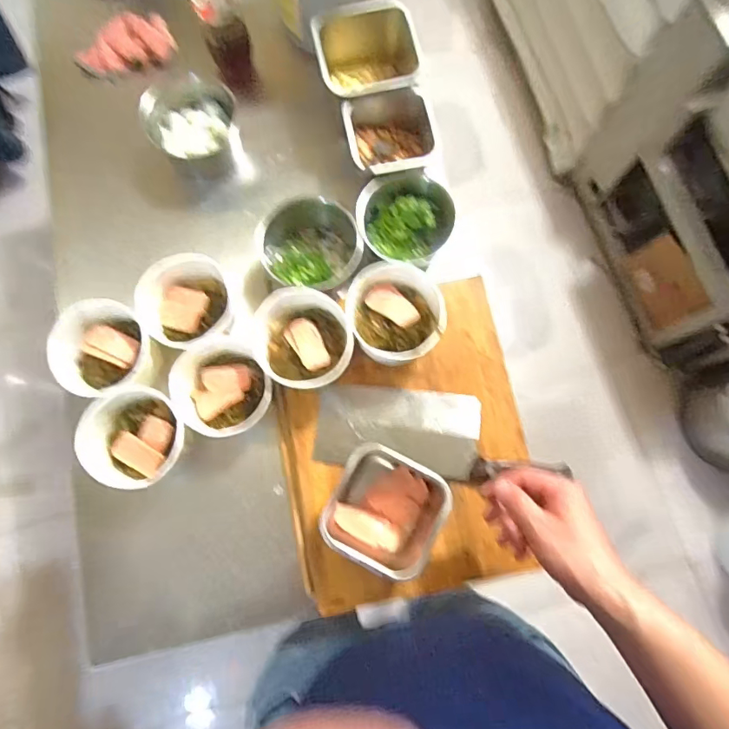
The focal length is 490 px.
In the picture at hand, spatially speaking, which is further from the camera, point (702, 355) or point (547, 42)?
point (547, 42)

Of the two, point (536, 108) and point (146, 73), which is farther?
point (536, 108)

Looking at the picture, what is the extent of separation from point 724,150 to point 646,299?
48.6cm

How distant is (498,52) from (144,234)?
1.647 meters

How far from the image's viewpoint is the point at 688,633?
0.370m

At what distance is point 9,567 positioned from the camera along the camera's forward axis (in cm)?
143.5

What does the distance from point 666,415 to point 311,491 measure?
128.4 centimetres

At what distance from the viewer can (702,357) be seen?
4.462 ft

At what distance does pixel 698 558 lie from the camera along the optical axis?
1415 millimetres

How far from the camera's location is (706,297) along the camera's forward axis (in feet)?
4.172

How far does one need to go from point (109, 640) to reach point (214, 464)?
0.238m

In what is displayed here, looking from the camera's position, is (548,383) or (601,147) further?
(548,383)

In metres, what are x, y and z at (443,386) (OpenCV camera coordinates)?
(0.105, 0.030, 0.656)

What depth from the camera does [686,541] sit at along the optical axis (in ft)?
4.701

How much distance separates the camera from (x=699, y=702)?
0.353 m

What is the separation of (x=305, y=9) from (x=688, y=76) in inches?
36.20

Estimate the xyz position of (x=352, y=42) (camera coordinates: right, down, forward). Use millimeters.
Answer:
(-18, -498, 755)

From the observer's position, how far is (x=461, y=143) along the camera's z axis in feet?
5.403

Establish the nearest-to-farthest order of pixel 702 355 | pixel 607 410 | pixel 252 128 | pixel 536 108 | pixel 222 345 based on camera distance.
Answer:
pixel 222 345, pixel 252 128, pixel 702 355, pixel 607 410, pixel 536 108

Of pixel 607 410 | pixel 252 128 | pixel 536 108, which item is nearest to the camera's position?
pixel 252 128

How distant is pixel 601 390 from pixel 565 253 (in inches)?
18.13

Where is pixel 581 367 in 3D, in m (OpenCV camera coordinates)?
(0.687, 0.010, 1.551)

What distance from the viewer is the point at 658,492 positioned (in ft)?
4.839
